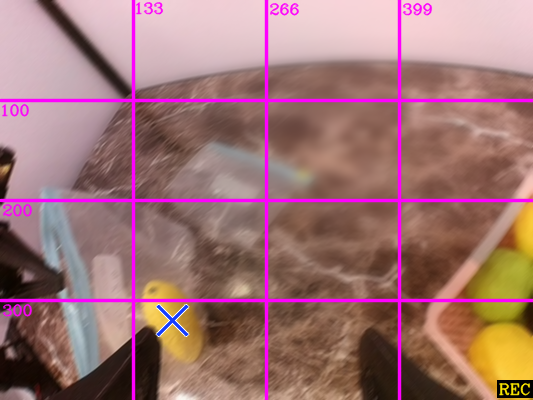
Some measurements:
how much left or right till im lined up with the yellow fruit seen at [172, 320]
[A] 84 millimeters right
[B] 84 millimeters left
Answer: [B] 84 millimeters left
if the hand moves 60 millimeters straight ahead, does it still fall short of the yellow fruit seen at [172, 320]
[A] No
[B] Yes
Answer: [B] Yes
